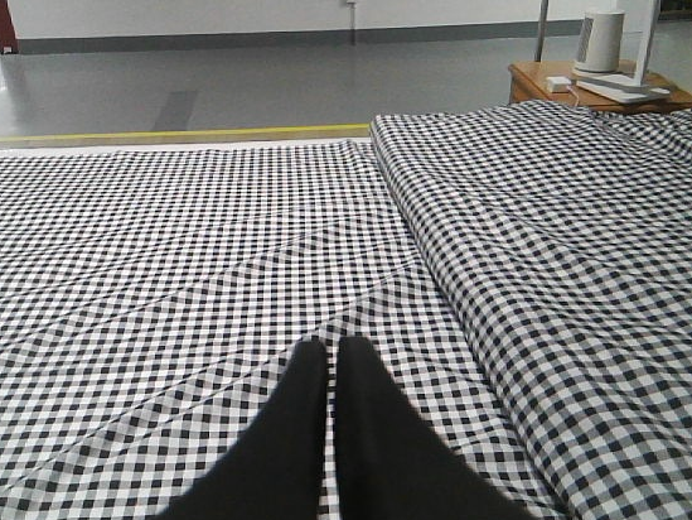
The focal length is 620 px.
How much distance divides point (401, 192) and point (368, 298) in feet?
0.948

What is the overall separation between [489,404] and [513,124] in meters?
0.731

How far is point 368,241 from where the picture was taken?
1.047 m

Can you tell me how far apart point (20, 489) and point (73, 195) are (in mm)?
744

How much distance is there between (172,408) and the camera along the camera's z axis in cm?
72.2

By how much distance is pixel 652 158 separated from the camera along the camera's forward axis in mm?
1098

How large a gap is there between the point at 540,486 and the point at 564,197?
52.0cm

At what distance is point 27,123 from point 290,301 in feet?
9.528

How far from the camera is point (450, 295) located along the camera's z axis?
2.833ft

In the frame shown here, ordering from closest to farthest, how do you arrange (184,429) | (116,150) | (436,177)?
(184,429) → (436,177) → (116,150)

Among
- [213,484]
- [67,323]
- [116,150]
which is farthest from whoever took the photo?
[116,150]

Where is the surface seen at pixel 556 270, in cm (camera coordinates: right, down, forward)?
(27.3, 1.3, 81.8)

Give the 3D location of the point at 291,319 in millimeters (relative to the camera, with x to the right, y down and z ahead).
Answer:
(-75, 83, 868)

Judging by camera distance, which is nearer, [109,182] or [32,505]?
[32,505]

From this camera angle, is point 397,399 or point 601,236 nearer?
point 397,399

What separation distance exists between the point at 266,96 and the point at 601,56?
6.763 ft

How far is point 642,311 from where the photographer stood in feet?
2.418

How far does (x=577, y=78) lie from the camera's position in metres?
1.811

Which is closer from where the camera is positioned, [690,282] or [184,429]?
[184,429]

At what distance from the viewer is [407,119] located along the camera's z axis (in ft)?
4.460

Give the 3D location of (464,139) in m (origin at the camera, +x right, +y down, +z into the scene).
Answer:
(0.238, -0.242, 1.246)

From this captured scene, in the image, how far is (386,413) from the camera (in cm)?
8.9

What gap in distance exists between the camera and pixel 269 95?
3503mm
